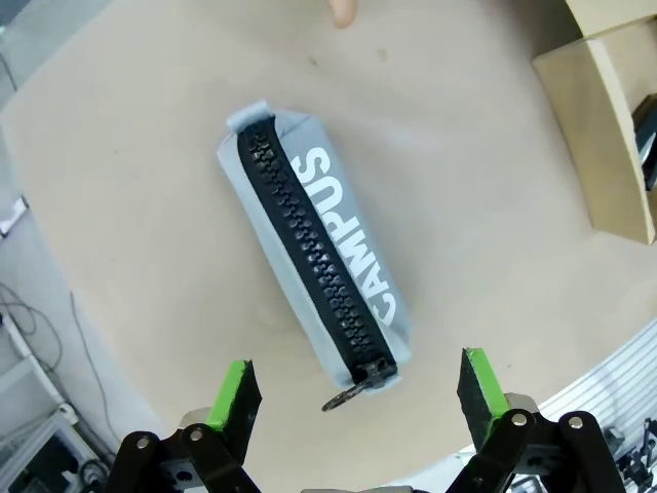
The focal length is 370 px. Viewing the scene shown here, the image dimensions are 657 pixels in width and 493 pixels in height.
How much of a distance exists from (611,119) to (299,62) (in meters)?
0.261

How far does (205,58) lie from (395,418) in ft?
1.289

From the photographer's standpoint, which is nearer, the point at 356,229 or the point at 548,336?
the point at 356,229

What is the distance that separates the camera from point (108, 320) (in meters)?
0.330

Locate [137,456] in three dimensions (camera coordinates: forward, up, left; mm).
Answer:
(82, -56, 53)

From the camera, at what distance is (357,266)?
0.293 m

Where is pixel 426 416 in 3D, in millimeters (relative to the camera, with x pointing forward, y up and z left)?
(362, -175, -104)

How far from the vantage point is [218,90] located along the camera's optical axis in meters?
0.286

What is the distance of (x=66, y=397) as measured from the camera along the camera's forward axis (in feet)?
4.348

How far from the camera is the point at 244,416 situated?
0.390 feet

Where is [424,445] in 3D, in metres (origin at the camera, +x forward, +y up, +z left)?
(0.371, -0.217, -0.108)

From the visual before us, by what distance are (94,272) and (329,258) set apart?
0.249 meters

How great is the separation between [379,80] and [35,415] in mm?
1894

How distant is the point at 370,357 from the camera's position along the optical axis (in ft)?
0.818

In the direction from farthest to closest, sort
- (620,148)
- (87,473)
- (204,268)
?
(87,473) → (204,268) → (620,148)

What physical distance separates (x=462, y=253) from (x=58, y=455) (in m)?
1.722

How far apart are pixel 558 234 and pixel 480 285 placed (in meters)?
0.098

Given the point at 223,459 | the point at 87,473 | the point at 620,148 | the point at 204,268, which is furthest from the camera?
the point at 87,473

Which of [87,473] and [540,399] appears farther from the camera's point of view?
[87,473]

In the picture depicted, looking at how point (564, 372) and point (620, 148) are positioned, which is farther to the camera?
point (564, 372)

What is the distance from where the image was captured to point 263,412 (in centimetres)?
35.6

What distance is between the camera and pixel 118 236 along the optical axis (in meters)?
0.312

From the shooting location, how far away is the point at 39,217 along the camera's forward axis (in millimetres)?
302
